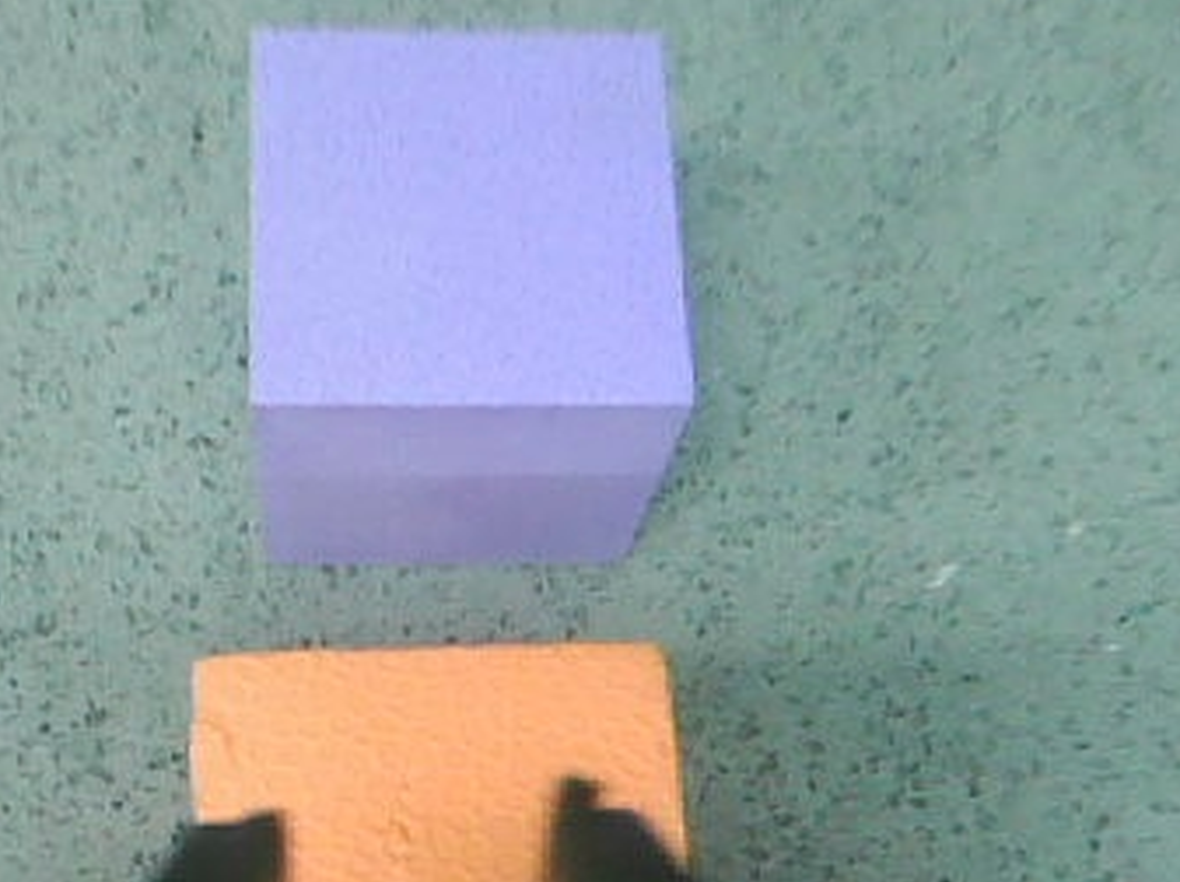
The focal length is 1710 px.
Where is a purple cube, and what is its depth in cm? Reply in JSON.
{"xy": [474, 379], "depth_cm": 23.3}
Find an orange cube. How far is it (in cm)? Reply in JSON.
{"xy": [414, 764], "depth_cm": 21.6}
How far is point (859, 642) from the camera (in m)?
0.28
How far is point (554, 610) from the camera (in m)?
0.28
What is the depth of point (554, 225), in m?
0.24
